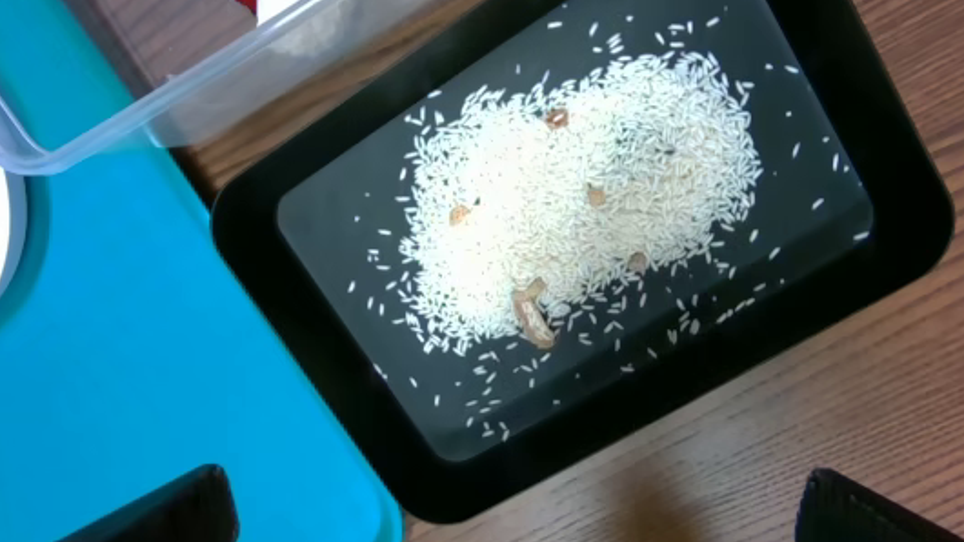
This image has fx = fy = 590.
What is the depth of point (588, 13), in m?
0.265
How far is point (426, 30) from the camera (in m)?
0.273
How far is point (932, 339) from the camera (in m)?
0.289
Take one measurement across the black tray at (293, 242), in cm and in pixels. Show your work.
True size ≈ 27.8 cm
Edges: (296, 356), (870, 44)
Size in pixels = √((870 − 296)² + (356 − 44)²) = 653 px
